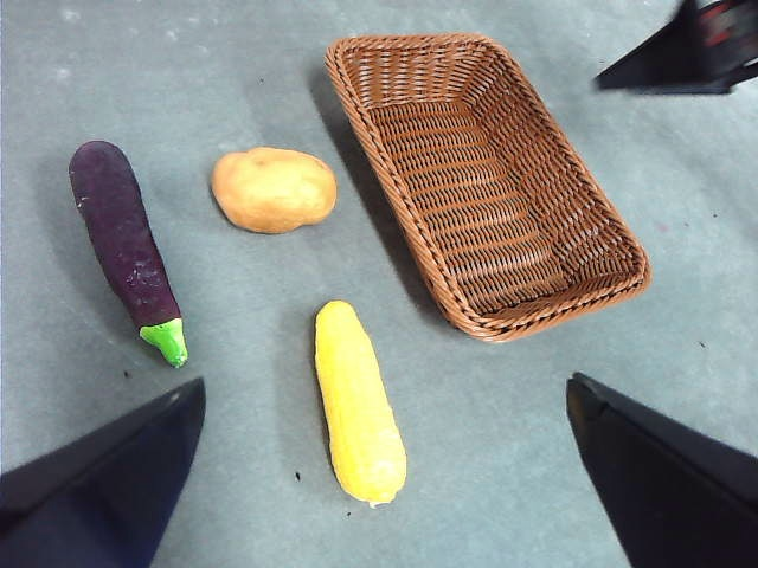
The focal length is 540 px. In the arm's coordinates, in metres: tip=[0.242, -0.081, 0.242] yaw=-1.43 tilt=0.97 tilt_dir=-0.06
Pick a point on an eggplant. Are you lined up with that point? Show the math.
Eggplant: at (103, 182)
Where the gripper would land if lowered vertically: (280, 539)
Gap right in the image: about -0.144 m
Gap up in the image: about 0.207 m
Image right, in the arm's axes = (cos(yaw), sin(yaw)) = (cos(-1.43), sin(-1.43)) = (0.140, -0.990)
Image up, in the arm's axes = (-sin(yaw), cos(yaw)) = (0.990, 0.140)
Move = gap right * image right + gap up * image up = -0.144 * (0.140, -0.990) + 0.207 * (0.990, 0.140) = (0.185, 0.172) m
Target = tip + move = (0.242, -0.081) + (0.185, 0.172) = (0.427, 0.091) m
Length of the move = sqrt(0.185^2 + 0.172^2) = 0.253 m
Lined up (within 0.02 m)? 0.253 >= 0.02, so no
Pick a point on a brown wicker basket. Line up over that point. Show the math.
Brown wicker basket: at (522, 249)
Where the gripper would land if lowered vertically: (280, 539)
Gap right in the image: about 0.189 m
Gap up in the image: about 0.242 m
Image right, in the arm's axes = (cos(yaw), sin(yaw)) = (cos(-1.43), sin(-1.43)) = (0.140, -0.990)
Image up, in the arm's axes = (-sin(yaw), cos(yaw)) = (0.990, 0.140)
Move = gap right * image right + gap up * image up = 0.189 * (0.140, -0.990) + 0.242 * (0.990, 0.140) = (0.266, -0.153) m
Target = tip + move = (0.242, -0.081) + (0.266, -0.153) = (0.508, -0.234) m
Length of the move = sqrt(0.266^2 + (-0.153)^2) = 0.307 m
Lined up to begin with (within 0.02 m)? 0.307 >= 0.02, so no
